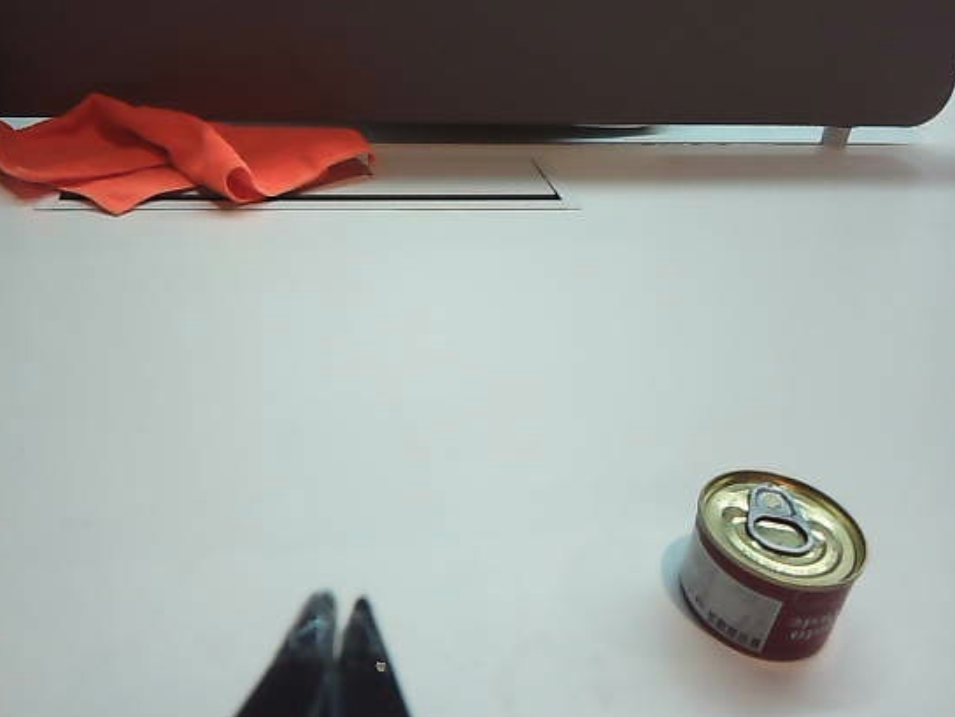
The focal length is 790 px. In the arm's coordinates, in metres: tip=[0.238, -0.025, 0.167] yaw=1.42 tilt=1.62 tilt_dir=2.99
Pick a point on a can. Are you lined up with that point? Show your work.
Can: at (775, 560)
Going straight down, the gripper lands: below the image
Gap right in the image: about 0.127 m
Gap up in the image: about 0.131 m
Image right, in the arm's axes = (cos(yaw), sin(yaw)) = (cos(1.42), sin(1.42)) = (0.150, 0.989)
Image up, in the arm's axes = (-sin(yaw), cos(yaw)) = (-0.989, 0.150)
Move = gap right * image right + gap up * image up = 0.127 * (0.150, 0.989) + 0.131 * (-0.989, 0.150) = (-0.111, 0.145) m
New position = tip + move = (0.238, -0.025) + (-0.111, 0.145) = (0.127, 0.120) m
Distance to move = sqrt((-0.111)^2 + 0.145^2) = 0.183 m
Lined up (within 0.02 m)? 0.183 >= 0.02, so no
